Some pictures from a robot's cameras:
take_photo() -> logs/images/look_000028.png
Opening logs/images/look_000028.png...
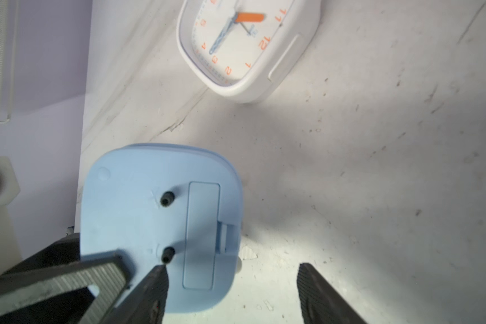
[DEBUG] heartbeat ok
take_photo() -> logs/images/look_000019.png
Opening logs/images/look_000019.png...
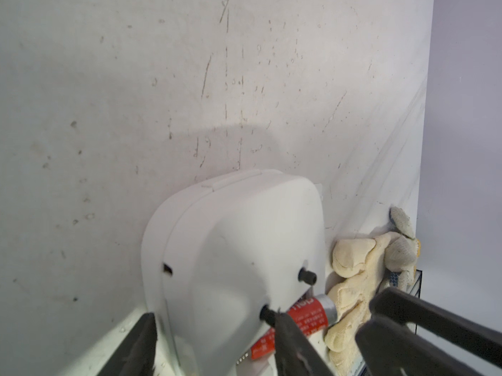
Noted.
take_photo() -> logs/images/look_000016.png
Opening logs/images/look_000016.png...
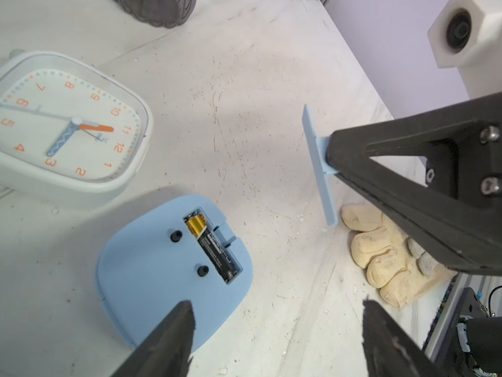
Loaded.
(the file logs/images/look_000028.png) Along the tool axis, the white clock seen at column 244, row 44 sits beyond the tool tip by 4 inches.
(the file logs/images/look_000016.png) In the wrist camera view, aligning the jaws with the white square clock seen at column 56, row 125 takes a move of 6 inches left and 2 inches up.
